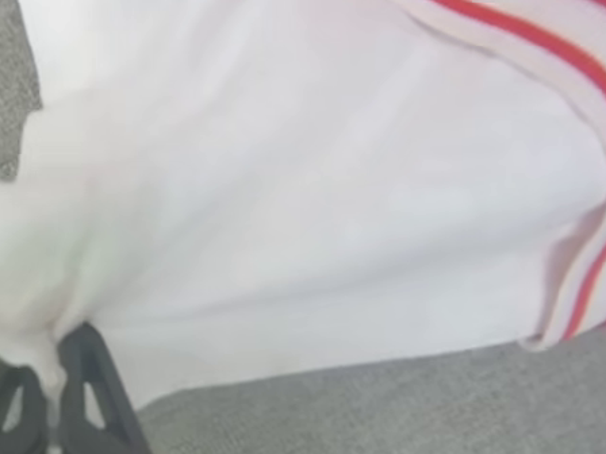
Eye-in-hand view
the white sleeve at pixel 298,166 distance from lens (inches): 5.5
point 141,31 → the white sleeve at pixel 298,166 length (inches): 1.7
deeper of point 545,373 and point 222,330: point 545,373
